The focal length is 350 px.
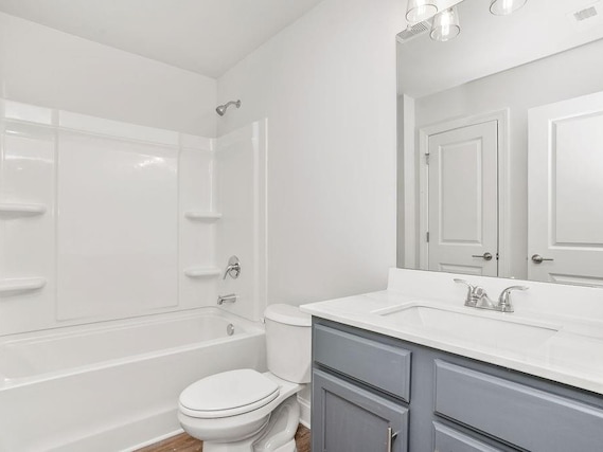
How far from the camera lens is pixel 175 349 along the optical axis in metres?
1.94

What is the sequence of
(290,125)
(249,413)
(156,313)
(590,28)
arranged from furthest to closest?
1. (156,313)
2. (290,125)
3. (249,413)
4. (590,28)

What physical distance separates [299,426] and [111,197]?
197 cm

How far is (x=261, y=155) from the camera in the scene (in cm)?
246

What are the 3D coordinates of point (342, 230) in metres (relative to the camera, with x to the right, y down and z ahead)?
(0.22, 0.02, 1.90)

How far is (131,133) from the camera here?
2521 mm

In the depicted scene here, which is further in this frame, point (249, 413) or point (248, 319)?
point (248, 319)

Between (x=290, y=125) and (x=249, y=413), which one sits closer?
(x=249, y=413)

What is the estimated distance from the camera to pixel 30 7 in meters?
2.06

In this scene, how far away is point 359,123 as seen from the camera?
1809 mm

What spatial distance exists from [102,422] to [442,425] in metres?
1.67

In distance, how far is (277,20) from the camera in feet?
7.24

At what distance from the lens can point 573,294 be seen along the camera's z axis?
1152 mm

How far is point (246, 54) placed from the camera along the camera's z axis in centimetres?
263

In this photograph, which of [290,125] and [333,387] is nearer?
[333,387]

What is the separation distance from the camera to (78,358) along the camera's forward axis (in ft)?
7.33

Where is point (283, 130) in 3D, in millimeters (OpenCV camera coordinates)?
(-122, -633, 2295)

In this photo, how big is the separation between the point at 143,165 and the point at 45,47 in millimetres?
952

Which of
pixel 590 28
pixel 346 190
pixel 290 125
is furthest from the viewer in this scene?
pixel 290 125

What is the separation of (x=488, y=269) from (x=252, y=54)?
219cm

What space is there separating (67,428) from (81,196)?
4.66 ft

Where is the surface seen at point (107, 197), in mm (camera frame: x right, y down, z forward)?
(-1389, -205, 2444)

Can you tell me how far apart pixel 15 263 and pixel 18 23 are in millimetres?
1519
